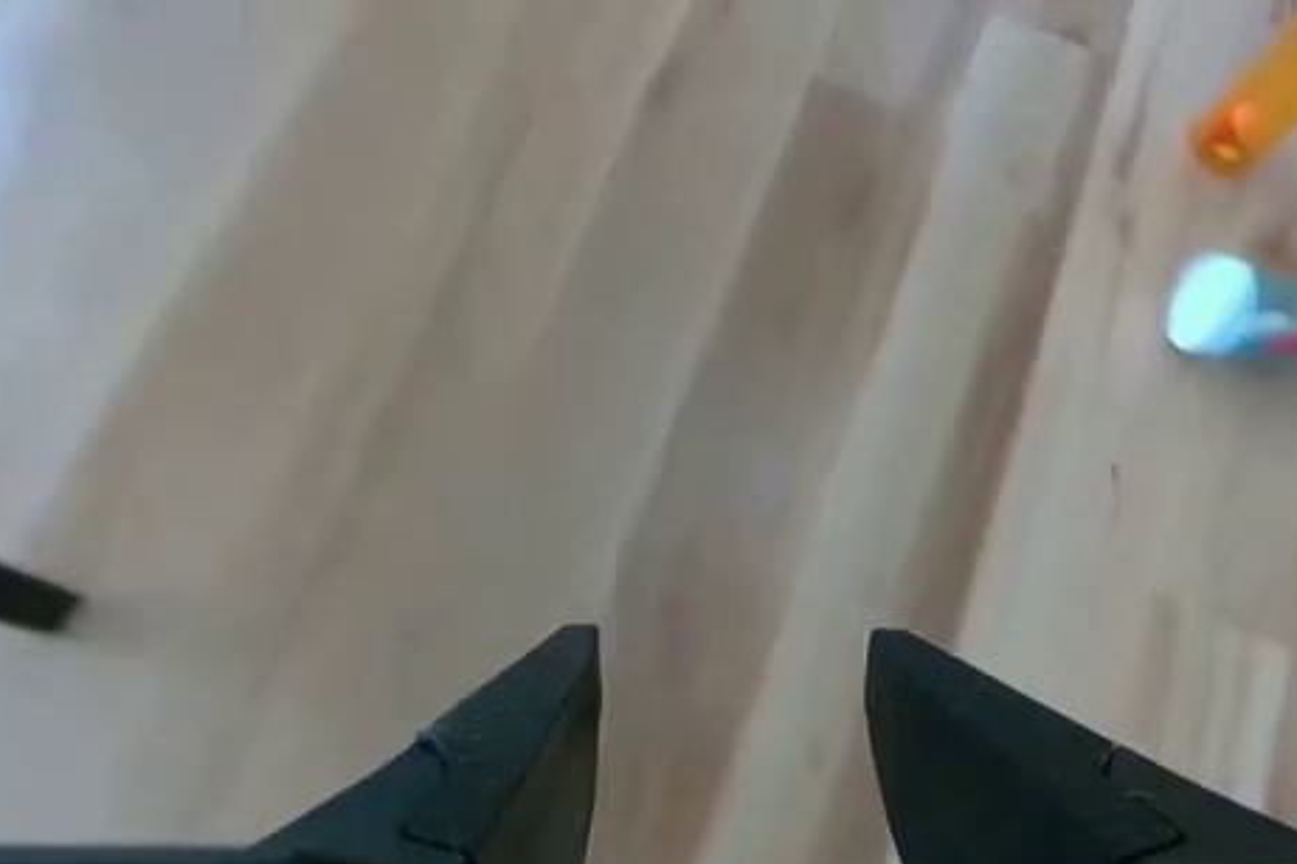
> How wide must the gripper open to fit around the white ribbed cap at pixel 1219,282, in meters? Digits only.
0.022
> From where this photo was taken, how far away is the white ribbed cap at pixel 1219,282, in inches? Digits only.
9.7
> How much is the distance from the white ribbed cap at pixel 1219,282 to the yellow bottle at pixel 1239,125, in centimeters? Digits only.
5.7
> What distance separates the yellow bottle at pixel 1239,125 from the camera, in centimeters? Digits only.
26.5
